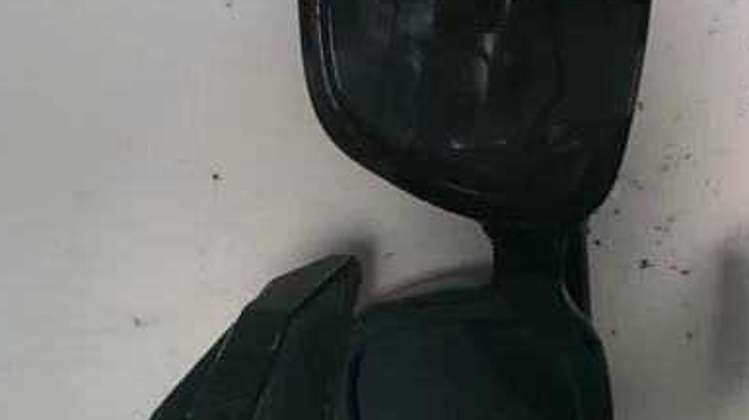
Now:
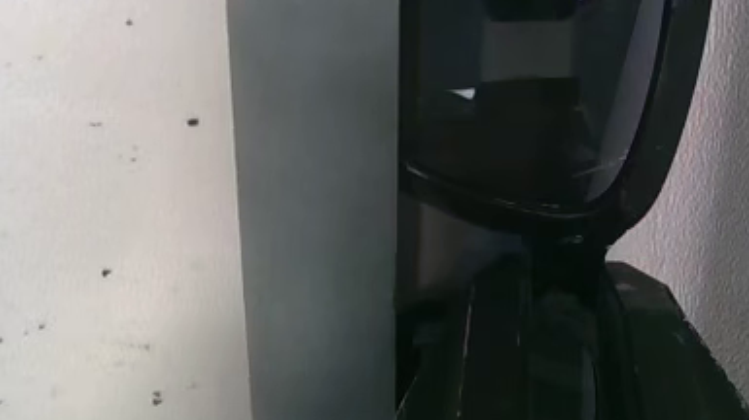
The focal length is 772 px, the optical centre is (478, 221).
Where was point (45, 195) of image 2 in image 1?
out of view
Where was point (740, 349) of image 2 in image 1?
out of view
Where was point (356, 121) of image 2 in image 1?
out of view
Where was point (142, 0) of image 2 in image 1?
out of view
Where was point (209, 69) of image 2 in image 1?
out of view
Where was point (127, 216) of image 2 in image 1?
out of view
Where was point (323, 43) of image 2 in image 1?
out of view
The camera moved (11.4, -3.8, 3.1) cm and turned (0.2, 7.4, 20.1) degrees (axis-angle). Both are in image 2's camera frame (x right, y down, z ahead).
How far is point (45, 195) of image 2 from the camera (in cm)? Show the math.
Same point in image 1: out of view, so can't triangulate
Depth by eye ≈ 11.9 cm
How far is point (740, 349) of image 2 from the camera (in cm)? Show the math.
Same point in image 1: out of view, so can't triangulate
Depth by eye ≈ 15.8 cm
